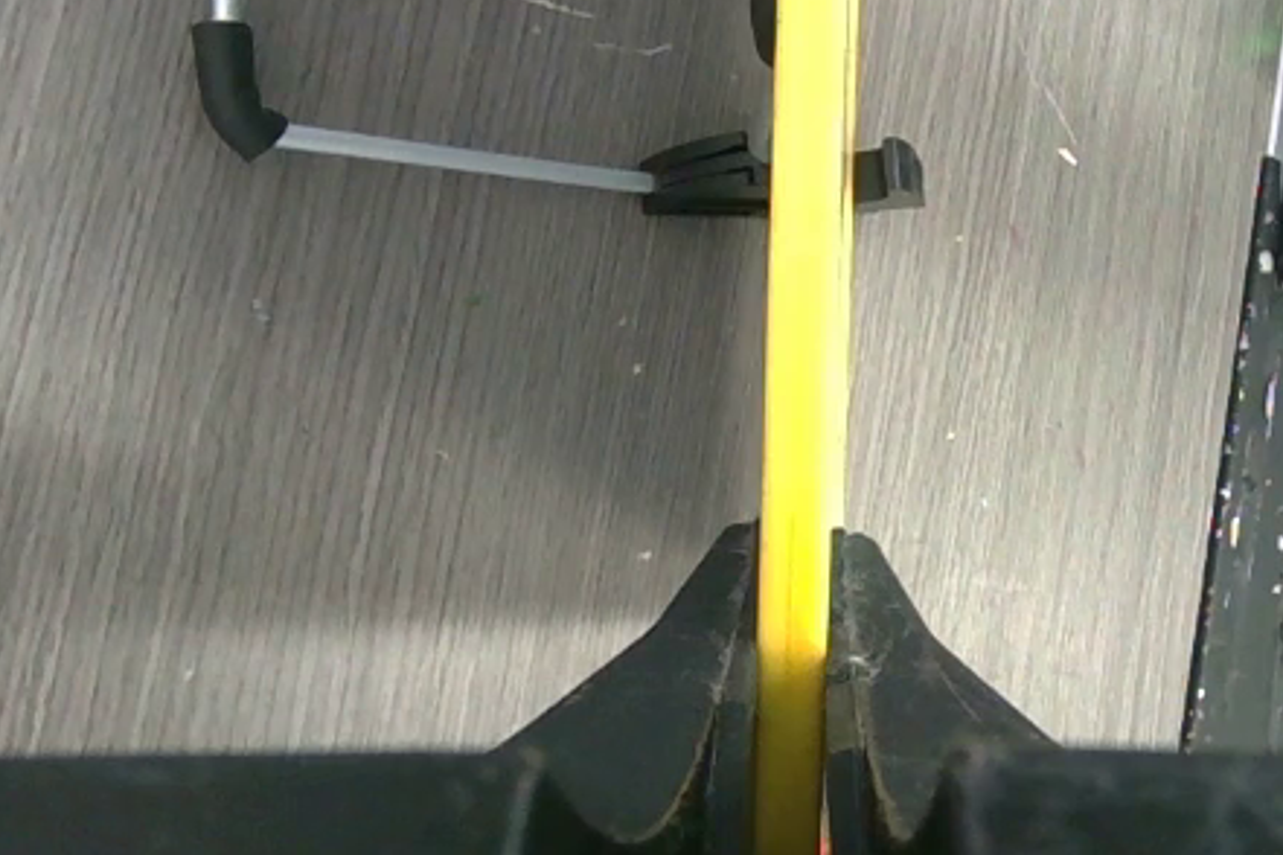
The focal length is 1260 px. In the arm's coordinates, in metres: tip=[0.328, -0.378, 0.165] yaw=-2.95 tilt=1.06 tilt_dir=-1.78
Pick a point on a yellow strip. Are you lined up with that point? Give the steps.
Yellow strip: at (795, 388)
Spot straight below the gripper: (414, 519)
Gap right in the picture ≈ -0.025 m (as if seen from straight overhead; perspective puts the point's pixel right of the landing spot)
Gap up in the picture ≈ 0.016 m
Picture right, in the arm's axes = (cos(yaw), sin(yaw)) = (cos(-2.95), sin(-2.95)) = (-0.982, -0.190)
Picture up, in the arm's axes = (-sin(yaw), cos(yaw)) = (0.190, -0.982)
Move = gap right × picture right + gap up × picture up = -0.025 × (-0.982, -0.190) + 0.016 × (0.190, -0.982) = (0.028, -0.011) m
Goal = tip + move = (0.328, -0.378) + (0.028, -0.011) = (0.356, -0.389) m
Distance to move = √(0.028² + (-0.011)²) = 0.030 m
Lined up (within 0.02 m)? 0.030 ≥ 0.02, so no
